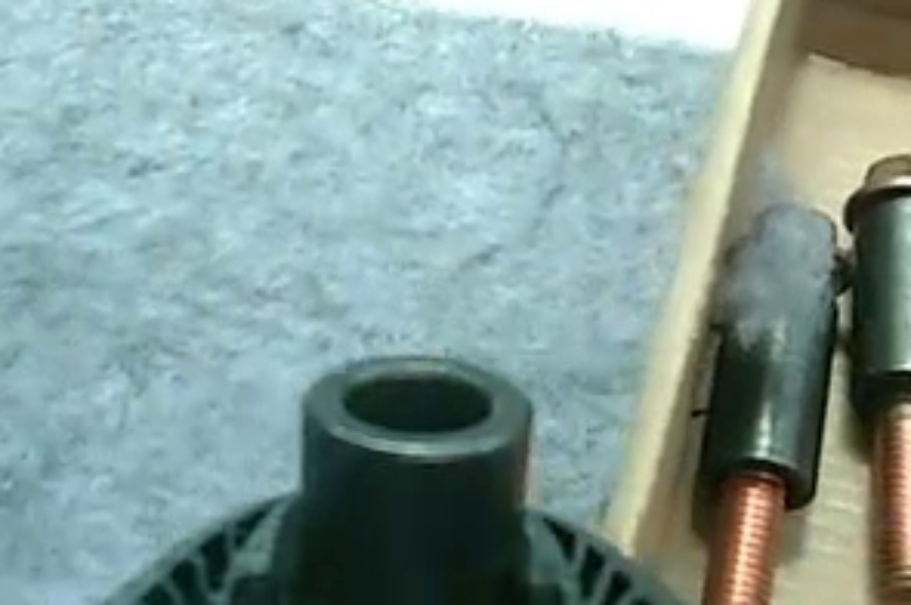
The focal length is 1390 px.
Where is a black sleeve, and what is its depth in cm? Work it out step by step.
Pixel: (415, 597)
Opposite edges: (279, 591), (532, 591)
Size in pixels = 532 - 279 = 253 px
Actual size: about 2.1 cm
Distance = focal length * actual size / size in pixels = 1390 * 2.1 / 253 = 11.5 cm
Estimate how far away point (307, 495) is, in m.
0.114
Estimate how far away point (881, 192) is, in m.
0.231
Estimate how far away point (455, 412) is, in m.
0.120
